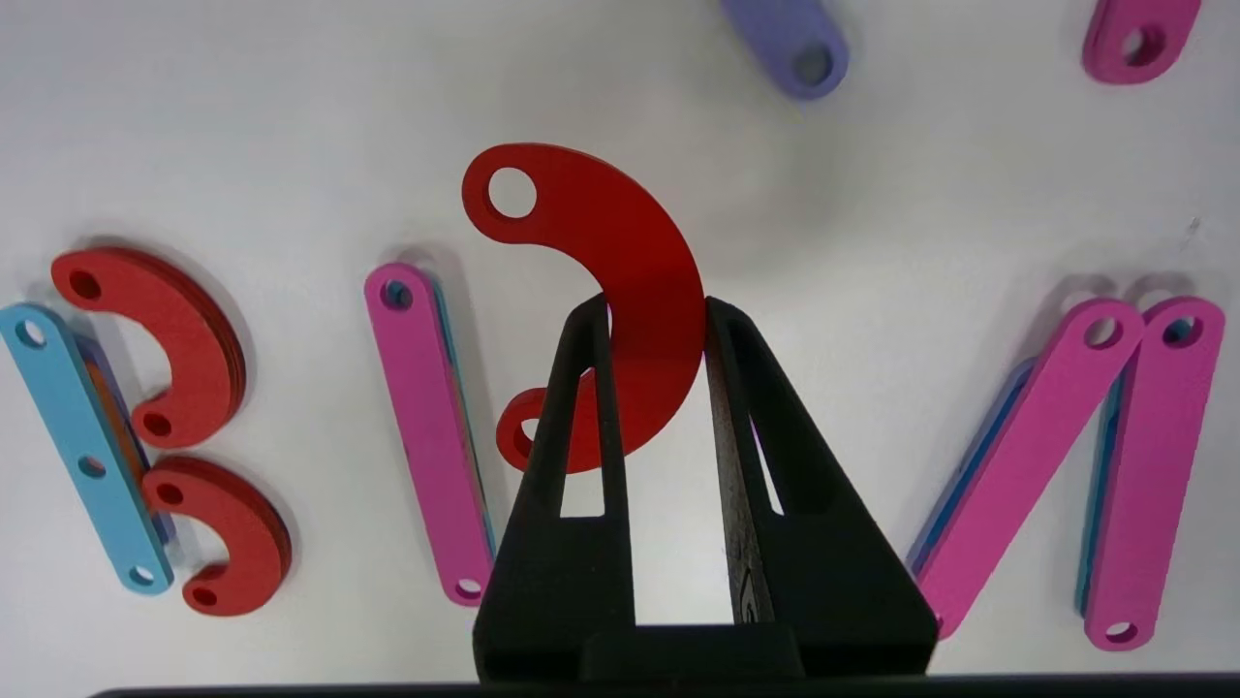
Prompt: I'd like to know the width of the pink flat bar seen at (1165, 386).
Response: 2.3 centimetres wide.

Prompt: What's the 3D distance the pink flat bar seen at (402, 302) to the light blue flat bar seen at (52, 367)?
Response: About 11.9 centimetres apart.

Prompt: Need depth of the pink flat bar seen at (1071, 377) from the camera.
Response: Around 17.2 centimetres.

